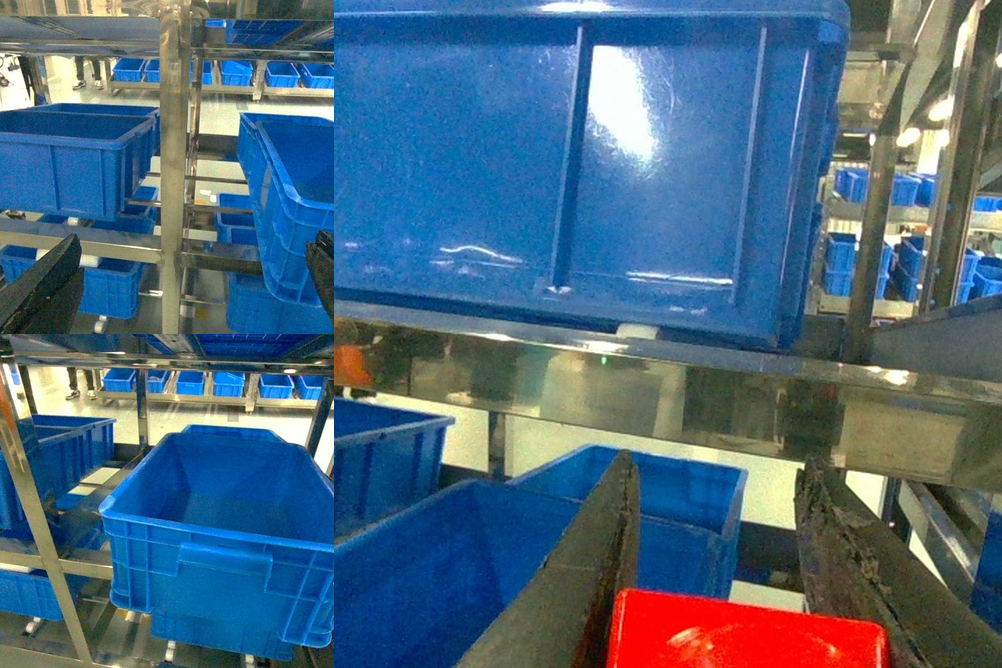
Not the pixel distance, the real one: how far is the spot at column 555, row 553 from the spot at column 519, row 100? Tell me briefly. -> They're about 12.0 in apart.
What's the camera depth reading for the spot at column 863, row 542? Tell me briefly. -> It's roughly 2.9 in from the lens.
hey which is further back, the spot at column 983, row 98 or the spot at column 404, row 95
Tell me briefly. -> The farther one is the spot at column 983, row 98.
Which sits further from the lens, the spot at column 555, row 553 or the spot at column 802, row 228? Tell me briefly. -> The more distant is the spot at column 802, row 228.
